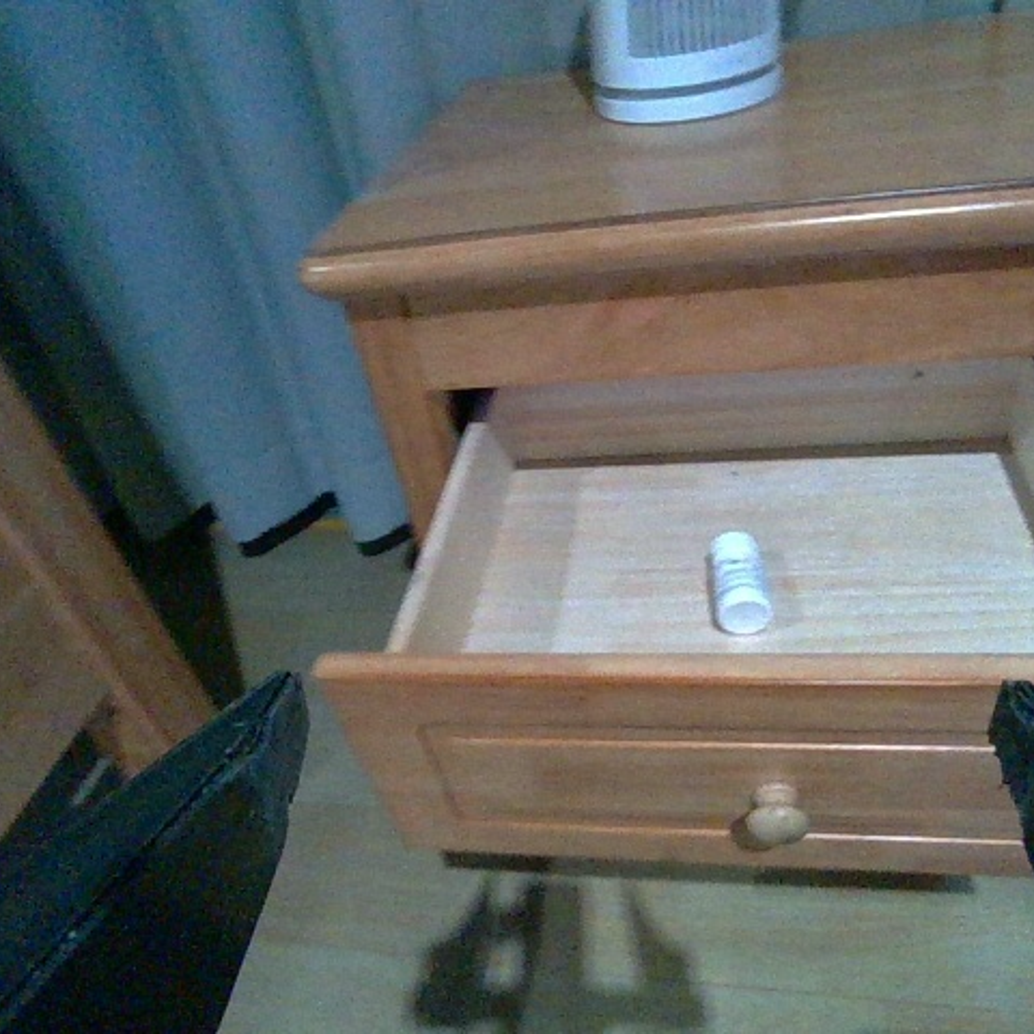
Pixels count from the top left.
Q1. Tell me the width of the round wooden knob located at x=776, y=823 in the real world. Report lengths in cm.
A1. approx. 2.3cm

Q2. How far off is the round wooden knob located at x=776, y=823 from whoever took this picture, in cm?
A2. approx. 35.0cm

